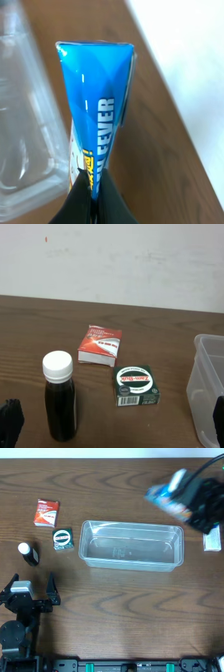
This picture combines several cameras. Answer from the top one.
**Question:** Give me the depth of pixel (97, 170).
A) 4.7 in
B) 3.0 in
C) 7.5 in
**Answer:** B) 3.0 in

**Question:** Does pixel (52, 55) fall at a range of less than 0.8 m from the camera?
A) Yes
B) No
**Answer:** A) Yes

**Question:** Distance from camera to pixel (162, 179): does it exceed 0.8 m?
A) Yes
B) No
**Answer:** B) No

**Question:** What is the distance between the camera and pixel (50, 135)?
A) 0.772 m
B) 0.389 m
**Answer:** B) 0.389 m

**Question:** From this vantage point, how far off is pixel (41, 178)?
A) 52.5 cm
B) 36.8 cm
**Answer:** B) 36.8 cm

